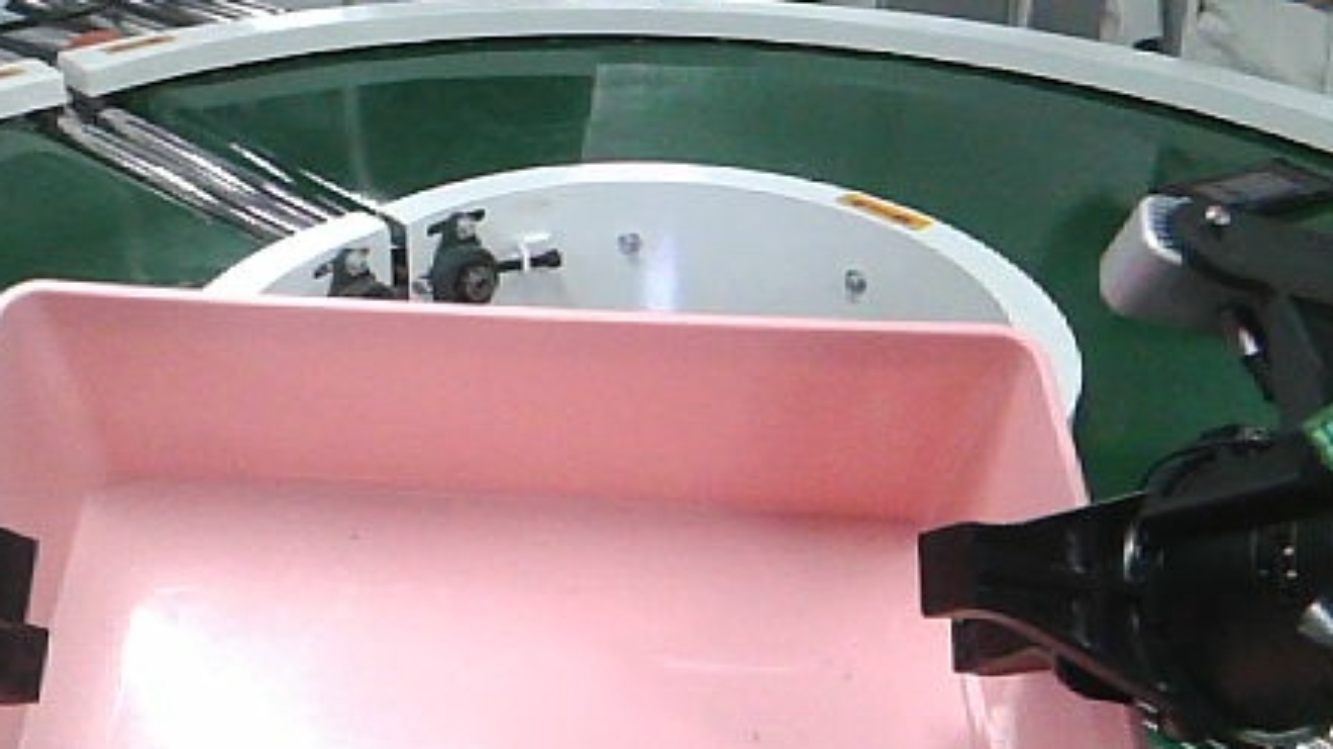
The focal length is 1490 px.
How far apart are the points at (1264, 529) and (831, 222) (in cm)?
90.9
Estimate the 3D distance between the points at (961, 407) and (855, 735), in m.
0.11
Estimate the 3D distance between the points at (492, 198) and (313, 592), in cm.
78.1
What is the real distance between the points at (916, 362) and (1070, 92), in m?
1.25
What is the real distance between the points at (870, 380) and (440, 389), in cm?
13.8
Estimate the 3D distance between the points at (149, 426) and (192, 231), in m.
0.81
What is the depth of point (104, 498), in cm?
51.9
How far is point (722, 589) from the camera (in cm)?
51.1
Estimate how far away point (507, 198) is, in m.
1.26
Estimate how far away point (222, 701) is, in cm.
47.6
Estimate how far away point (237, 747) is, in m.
0.47
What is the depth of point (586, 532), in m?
0.52
